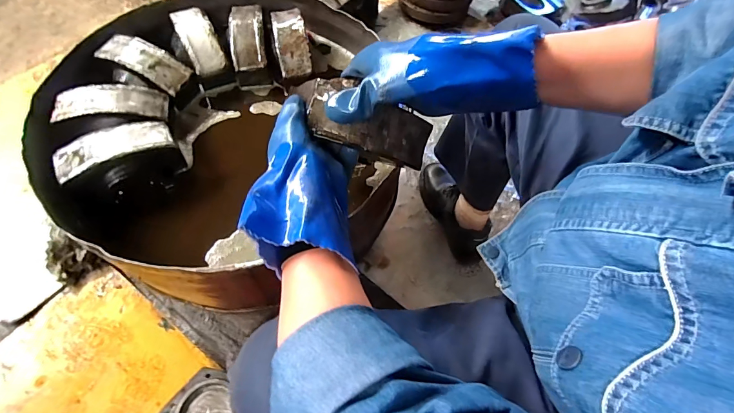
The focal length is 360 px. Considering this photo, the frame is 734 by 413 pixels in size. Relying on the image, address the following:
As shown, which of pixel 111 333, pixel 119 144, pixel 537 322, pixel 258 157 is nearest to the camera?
pixel 537 322

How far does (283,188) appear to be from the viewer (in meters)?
0.334

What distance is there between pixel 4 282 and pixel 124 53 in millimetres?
651

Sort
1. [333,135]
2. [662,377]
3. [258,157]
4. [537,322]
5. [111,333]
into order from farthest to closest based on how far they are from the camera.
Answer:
[111,333], [258,157], [333,135], [537,322], [662,377]

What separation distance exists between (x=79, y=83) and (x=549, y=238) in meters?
0.720

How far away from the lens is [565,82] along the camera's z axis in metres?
0.341

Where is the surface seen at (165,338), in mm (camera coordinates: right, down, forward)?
(-447, 293, 808)

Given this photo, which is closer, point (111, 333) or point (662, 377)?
point (662, 377)

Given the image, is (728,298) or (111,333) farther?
(111,333)

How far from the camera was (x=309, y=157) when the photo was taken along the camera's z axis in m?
0.354

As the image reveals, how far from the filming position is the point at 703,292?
0.179m

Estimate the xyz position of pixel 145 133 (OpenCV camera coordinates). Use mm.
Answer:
(-341, -113, 560)

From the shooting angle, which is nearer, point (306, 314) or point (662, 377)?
point (662, 377)

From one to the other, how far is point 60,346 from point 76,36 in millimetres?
1047

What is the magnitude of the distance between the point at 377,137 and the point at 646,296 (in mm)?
284

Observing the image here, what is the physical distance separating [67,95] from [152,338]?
523mm

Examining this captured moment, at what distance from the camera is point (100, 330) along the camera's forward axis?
812 millimetres

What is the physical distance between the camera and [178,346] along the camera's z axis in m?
0.802

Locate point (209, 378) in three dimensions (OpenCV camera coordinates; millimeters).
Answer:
(-331, 361, 764)

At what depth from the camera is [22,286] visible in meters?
0.842

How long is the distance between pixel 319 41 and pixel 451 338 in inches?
25.99

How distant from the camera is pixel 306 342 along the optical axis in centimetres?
25.6

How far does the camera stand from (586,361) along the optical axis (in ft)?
0.675
